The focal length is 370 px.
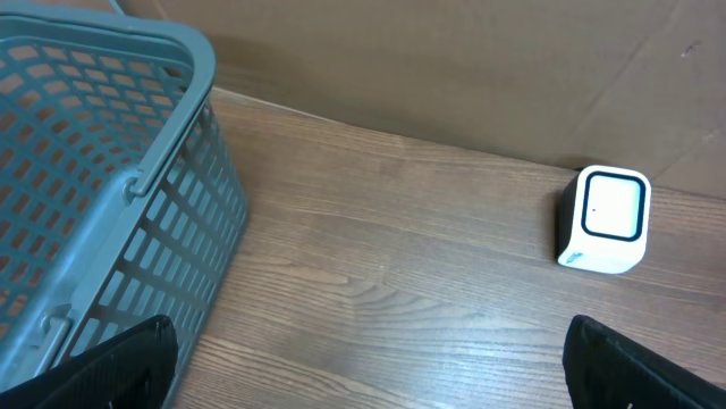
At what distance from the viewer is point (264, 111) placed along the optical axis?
2.165 feet

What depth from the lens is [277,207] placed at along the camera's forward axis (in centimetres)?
57.3

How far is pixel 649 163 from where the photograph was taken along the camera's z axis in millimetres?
529

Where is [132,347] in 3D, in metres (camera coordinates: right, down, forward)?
(-0.050, 0.030, 0.078)

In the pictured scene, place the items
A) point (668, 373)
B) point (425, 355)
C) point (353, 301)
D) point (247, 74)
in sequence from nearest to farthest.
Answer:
point (668, 373) < point (425, 355) < point (353, 301) < point (247, 74)

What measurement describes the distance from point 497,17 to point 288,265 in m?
0.411

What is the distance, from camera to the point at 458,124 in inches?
22.78

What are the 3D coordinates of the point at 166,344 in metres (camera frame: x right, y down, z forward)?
(-0.049, 0.034, 0.089)

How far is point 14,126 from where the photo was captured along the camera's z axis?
41.2cm

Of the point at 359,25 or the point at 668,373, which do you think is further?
the point at 359,25

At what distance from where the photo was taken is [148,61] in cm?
36.4

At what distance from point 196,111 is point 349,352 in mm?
340

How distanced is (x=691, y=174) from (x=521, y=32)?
1.131 feet

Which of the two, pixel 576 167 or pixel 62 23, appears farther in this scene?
pixel 576 167

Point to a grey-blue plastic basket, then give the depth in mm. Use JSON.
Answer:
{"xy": [102, 169], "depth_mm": 539}

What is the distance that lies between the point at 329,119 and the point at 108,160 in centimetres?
34.7

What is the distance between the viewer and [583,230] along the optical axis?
18.41 inches

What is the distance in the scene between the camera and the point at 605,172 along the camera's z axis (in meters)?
0.477
